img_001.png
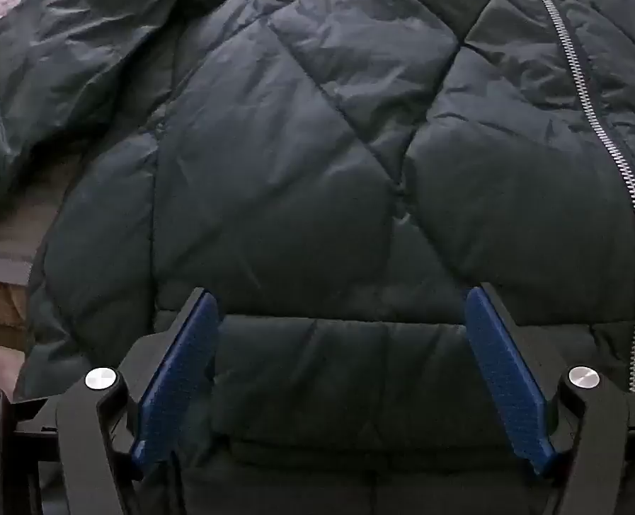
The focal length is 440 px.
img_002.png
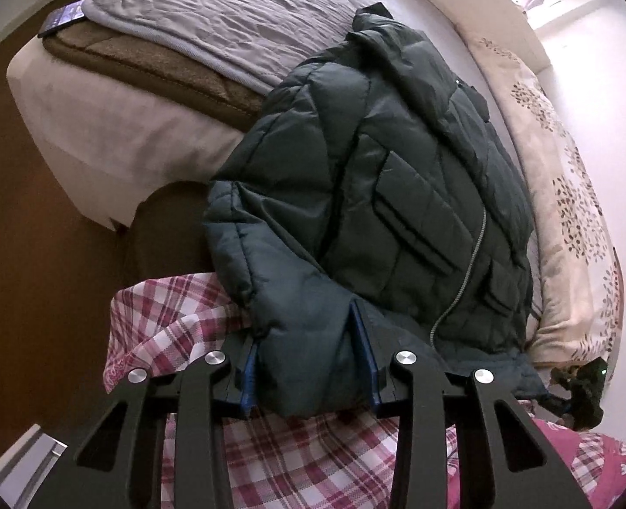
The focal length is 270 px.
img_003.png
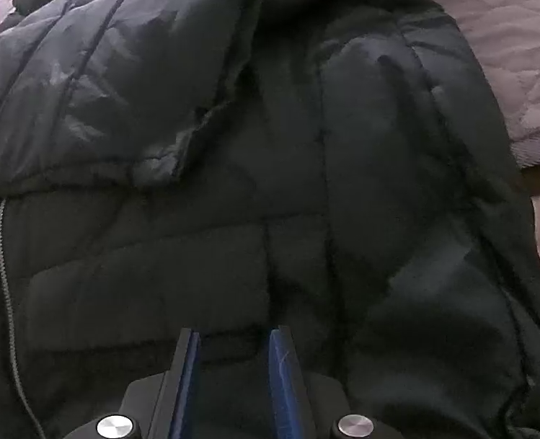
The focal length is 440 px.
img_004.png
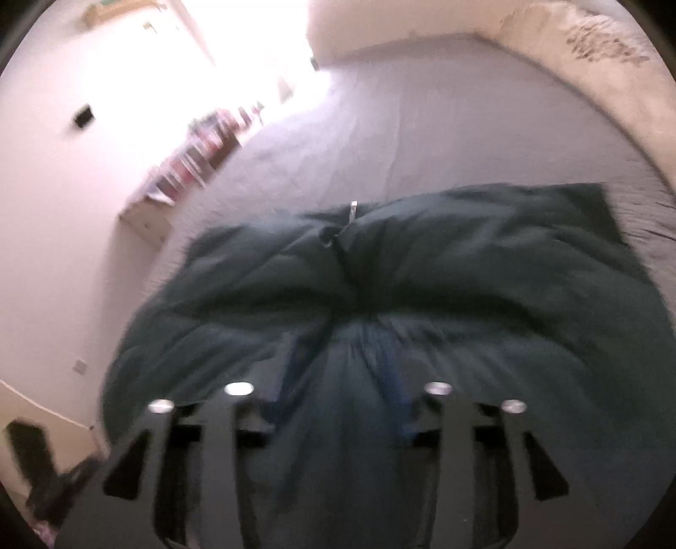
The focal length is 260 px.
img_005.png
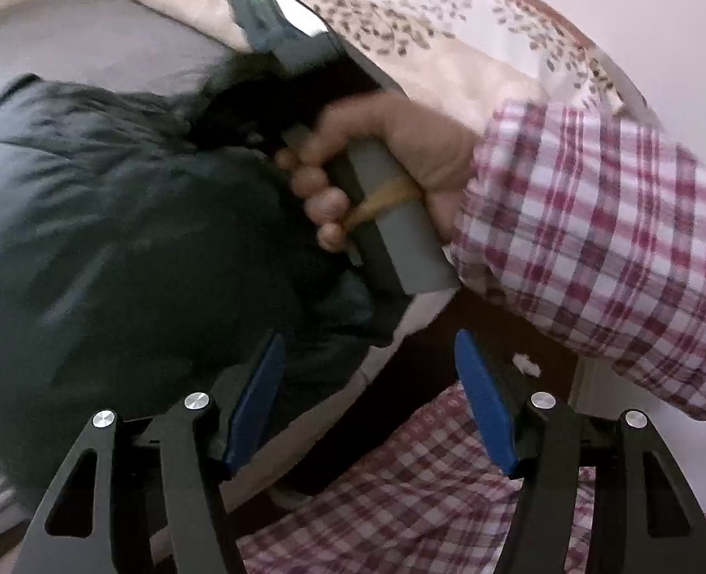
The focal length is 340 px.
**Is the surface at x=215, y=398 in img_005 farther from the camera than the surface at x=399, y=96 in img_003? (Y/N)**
N

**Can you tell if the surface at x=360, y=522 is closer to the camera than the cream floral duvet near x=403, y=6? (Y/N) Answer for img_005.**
Y

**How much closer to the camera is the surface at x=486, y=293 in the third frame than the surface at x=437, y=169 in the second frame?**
8.0 cm

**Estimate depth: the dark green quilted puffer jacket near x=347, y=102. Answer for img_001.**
About 17.8 cm

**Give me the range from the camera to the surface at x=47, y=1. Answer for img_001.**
About 21.1 cm

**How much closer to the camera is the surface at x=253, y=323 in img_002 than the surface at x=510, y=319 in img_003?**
4.3 cm

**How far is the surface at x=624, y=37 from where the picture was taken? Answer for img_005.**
About 54.4 cm

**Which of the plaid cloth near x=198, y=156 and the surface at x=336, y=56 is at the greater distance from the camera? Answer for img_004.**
The plaid cloth near x=198, y=156

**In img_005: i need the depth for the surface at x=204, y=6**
About 52.7 cm

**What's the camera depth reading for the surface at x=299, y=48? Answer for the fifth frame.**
About 13.7 cm

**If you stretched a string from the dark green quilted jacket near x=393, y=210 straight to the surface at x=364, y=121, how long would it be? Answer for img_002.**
About 7.3 cm

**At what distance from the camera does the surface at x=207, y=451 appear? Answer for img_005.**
About 6.7 cm

